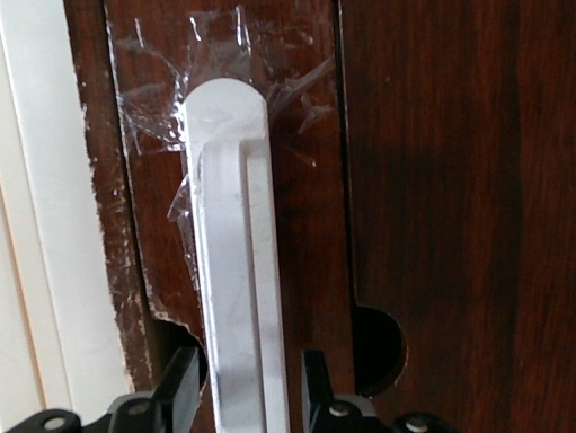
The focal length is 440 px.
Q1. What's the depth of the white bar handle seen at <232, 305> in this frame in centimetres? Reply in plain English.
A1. 14.1 centimetres.

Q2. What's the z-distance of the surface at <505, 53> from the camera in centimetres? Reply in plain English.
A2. The surface at <505, 53> sits about 16.2 centimetres away.

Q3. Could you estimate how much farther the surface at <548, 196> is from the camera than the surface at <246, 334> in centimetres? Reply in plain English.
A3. 3.1 centimetres, approximately.

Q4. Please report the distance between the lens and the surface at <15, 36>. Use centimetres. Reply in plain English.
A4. That's 15.7 centimetres.

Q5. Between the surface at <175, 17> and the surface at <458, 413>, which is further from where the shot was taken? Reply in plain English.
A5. That's the surface at <458, 413>.

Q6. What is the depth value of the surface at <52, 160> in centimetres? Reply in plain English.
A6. About 16.7 centimetres.

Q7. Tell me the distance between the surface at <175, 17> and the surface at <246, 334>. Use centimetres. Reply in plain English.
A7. Approximately 11.2 centimetres.

